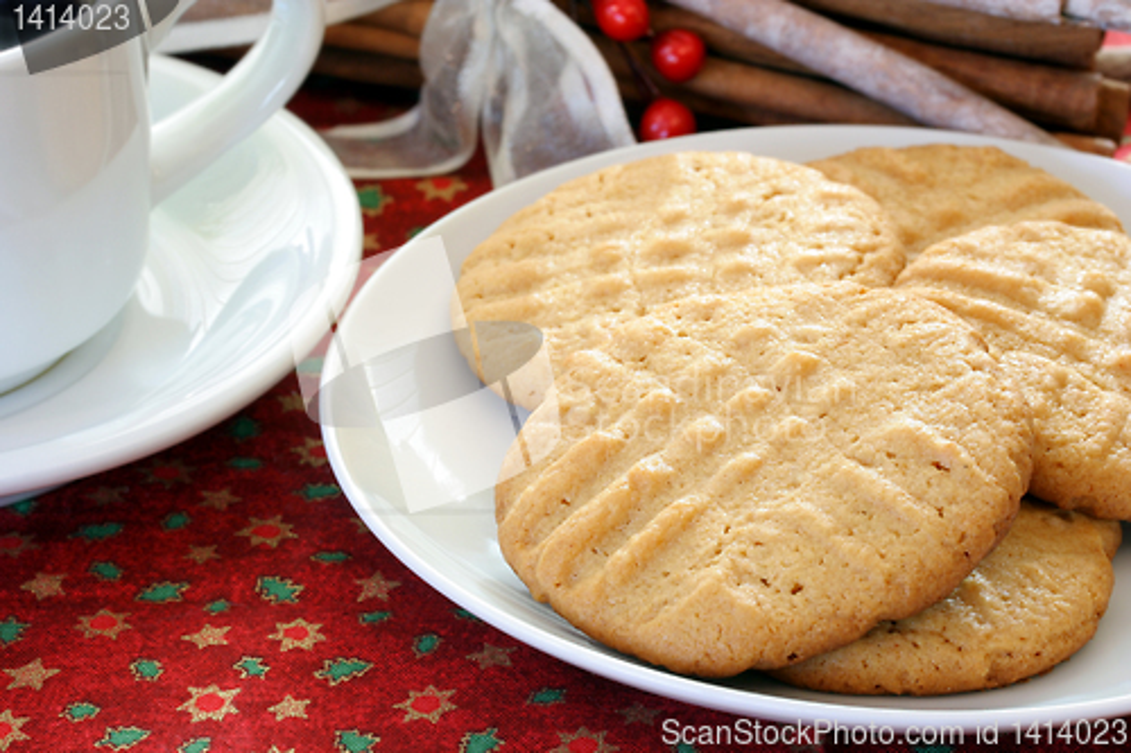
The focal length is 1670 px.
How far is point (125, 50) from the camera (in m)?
0.239
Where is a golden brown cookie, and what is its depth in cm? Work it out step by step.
Position in the image: (763, 473)
Edges: (501, 541), (1025, 410)
Apparent size = sqrt((1025 - 501)^2 + (541 - 410)^2) = 540 px
Physical size ≈ 7.3 cm
Distance = focal length * physical size / apparent size = 1670 * 7.3 / 540 = 22.6 cm
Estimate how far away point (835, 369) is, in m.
0.236
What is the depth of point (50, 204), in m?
0.235
